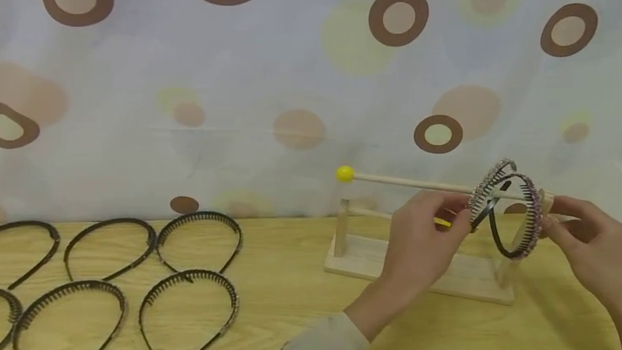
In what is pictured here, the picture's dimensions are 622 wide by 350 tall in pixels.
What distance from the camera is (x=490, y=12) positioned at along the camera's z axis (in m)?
0.49

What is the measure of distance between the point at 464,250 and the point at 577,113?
11.29 inches

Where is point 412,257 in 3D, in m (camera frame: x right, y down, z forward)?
(0.103, 0.093, 0.412)

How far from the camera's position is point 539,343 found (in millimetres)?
515

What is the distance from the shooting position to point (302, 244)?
671mm

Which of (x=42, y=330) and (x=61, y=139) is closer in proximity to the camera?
(x=42, y=330)

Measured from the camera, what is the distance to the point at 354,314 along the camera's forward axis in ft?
1.33

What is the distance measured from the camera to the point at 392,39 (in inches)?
20.04

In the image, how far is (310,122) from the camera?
0.59 m

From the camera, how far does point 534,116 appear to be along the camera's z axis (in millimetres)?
593

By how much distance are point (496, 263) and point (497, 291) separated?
0.174 feet

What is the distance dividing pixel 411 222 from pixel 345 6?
0.946 feet

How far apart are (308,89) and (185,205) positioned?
0.31m

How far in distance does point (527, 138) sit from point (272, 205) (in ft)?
1.40

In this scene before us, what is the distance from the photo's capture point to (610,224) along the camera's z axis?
1.384ft

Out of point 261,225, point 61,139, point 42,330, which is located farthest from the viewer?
point 261,225

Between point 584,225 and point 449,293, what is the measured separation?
206 mm

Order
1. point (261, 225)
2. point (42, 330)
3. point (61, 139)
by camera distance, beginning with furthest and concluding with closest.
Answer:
1. point (261, 225)
2. point (61, 139)
3. point (42, 330)

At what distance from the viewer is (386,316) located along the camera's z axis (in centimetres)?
40.2

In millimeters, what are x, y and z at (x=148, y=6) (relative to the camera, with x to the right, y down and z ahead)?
(-180, -209, 497)

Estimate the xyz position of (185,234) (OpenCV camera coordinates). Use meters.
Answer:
(-0.192, 0.103, 0.681)
